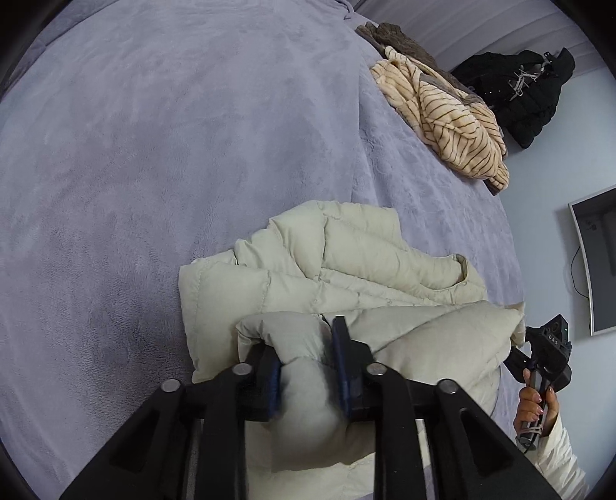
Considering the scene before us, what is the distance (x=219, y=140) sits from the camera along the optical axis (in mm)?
177

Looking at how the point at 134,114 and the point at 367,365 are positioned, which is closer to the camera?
the point at 367,365

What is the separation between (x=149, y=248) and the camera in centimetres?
13.7

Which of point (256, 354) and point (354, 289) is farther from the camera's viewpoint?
point (354, 289)

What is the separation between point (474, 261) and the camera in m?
0.378

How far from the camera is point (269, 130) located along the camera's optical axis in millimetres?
206

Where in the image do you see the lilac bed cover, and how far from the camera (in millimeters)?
(154, 153), 146 millimeters

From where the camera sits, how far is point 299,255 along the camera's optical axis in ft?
0.553

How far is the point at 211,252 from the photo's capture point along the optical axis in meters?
0.161

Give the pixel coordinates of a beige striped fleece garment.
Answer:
(447, 115)

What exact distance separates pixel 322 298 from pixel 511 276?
0.597 meters

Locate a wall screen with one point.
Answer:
[596,261]

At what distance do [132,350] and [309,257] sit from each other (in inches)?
5.63

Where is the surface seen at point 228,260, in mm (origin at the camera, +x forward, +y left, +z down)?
(147, 52, -1)

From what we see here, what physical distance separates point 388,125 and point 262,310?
36.1 centimetres

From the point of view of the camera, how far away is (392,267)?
21.7 centimetres

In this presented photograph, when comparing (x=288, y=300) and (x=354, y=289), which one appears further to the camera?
(x=354, y=289)

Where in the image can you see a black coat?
[520, 87]

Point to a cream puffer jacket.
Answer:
(346, 276)

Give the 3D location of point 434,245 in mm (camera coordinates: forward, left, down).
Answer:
(312, -181, -24)

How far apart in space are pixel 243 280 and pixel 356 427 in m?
0.097

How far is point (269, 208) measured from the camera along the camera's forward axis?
19.2 centimetres
